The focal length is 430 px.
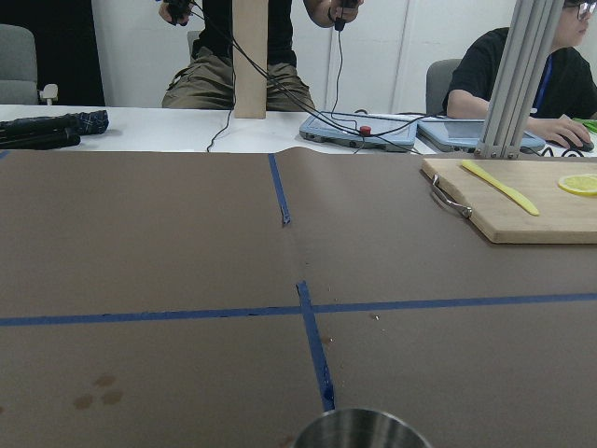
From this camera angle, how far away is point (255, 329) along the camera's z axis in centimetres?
35.0

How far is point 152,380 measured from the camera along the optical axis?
300 millimetres

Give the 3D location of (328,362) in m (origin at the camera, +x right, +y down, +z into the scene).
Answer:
(0.022, 0.101, 0.323)

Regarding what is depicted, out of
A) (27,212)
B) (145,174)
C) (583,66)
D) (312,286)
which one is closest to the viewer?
(312,286)

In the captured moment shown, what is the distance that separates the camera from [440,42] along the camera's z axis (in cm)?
255.4

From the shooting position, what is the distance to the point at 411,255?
0.47 m

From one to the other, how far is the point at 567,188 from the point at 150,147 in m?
0.84

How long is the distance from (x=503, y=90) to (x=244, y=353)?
605mm

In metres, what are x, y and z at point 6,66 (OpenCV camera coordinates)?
(-1.382, -0.756, 2.039)

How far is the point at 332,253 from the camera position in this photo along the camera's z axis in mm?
458

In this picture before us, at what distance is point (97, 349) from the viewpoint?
1.053ft

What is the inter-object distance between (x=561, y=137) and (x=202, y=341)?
1.24 metres

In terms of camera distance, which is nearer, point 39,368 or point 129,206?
point 39,368

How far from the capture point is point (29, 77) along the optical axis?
2084 mm

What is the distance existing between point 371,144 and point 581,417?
85.5 centimetres

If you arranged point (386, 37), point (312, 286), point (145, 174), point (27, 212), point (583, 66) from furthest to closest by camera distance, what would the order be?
point (386, 37) > point (583, 66) > point (145, 174) > point (27, 212) > point (312, 286)

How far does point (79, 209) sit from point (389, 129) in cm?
84.8

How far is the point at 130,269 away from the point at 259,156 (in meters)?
0.34

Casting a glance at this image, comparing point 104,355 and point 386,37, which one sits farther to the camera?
point 386,37

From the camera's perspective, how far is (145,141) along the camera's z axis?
3.429 feet

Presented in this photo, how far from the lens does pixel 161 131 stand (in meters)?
1.13

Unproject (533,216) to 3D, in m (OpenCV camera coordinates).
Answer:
(0.283, -0.013, 0.523)

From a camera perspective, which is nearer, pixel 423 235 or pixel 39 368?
pixel 39 368
